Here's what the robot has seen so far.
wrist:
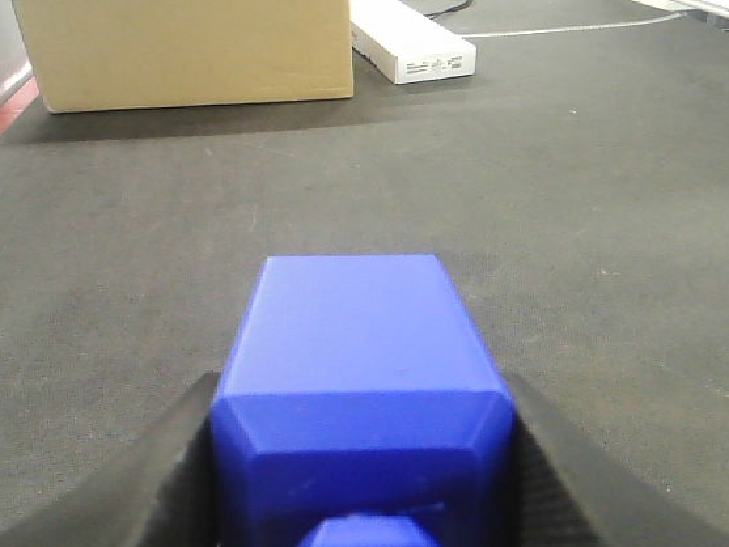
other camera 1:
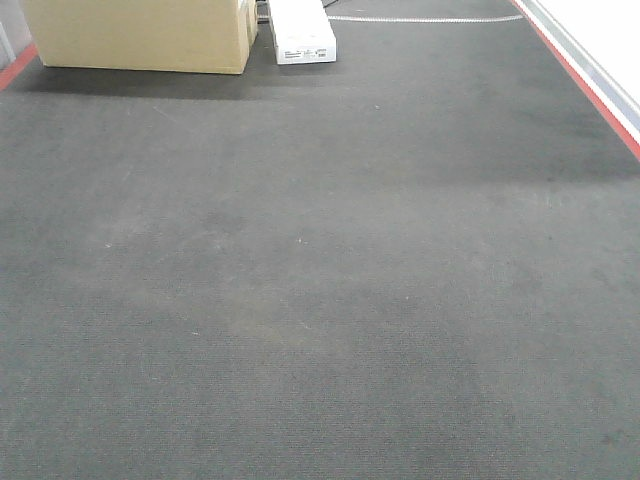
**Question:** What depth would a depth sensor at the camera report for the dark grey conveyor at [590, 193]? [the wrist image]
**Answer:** It's roughly 69.0 cm from the lens.

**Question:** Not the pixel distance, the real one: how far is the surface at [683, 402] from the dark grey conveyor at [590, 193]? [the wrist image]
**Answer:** It comes to 31.3 cm.

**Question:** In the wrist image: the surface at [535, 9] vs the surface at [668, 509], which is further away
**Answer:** The surface at [535, 9] sits farther back.

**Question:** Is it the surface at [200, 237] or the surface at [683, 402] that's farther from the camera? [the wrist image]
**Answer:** The surface at [200, 237] is deeper.

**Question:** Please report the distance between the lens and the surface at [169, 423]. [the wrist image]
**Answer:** Around 10.1 cm.

